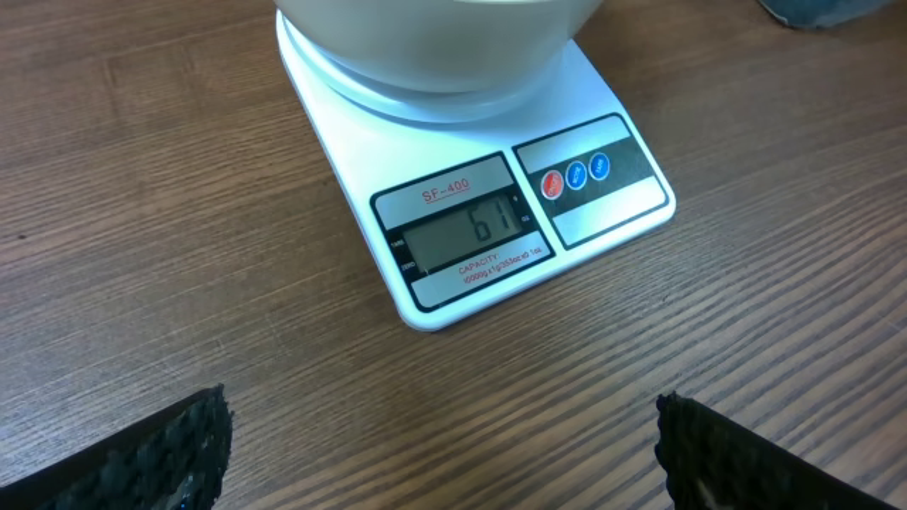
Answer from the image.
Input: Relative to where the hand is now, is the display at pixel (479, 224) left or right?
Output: Right, that's it.
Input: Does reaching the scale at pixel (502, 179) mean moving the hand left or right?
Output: My answer: right.
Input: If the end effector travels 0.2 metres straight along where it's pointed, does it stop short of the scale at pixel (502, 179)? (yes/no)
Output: no
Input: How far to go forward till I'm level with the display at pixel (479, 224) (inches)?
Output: Around 4.7 inches to go.
